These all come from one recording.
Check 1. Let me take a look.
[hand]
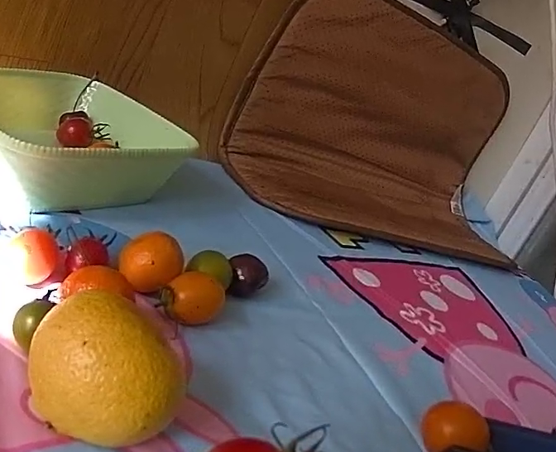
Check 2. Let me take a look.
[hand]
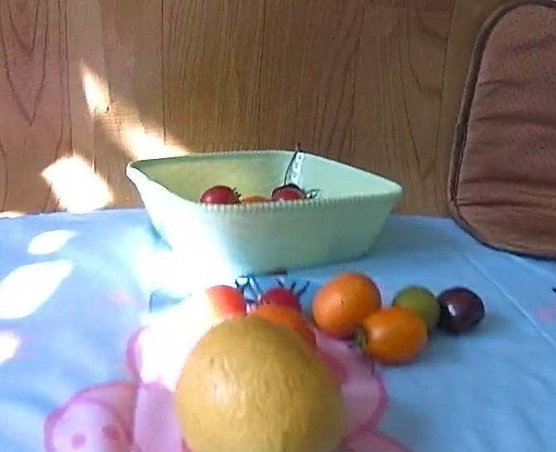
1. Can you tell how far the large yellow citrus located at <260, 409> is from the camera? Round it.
approx. 20 cm
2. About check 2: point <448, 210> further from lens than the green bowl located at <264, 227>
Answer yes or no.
yes
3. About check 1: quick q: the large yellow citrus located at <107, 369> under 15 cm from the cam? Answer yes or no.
no
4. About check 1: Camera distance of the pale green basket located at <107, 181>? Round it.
approx. 41 cm
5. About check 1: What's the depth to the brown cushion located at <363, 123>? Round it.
approx. 72 cm
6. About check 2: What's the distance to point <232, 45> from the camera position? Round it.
approx. 55 cm
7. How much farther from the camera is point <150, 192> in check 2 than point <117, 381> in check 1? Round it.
21 cm
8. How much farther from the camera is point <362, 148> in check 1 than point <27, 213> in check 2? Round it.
19 cm
